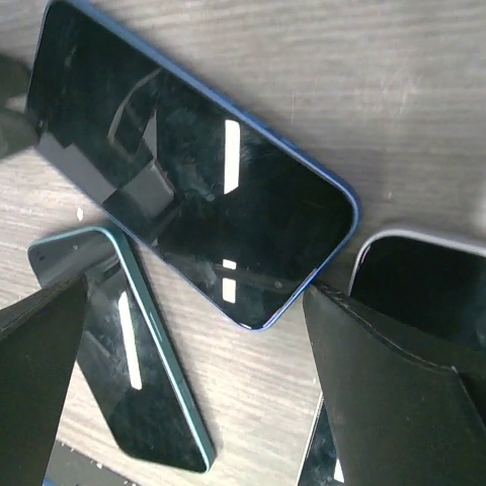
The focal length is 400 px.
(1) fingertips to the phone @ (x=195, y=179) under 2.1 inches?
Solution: Yes
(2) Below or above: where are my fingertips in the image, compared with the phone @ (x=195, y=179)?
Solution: Below
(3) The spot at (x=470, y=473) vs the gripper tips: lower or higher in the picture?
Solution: Lower
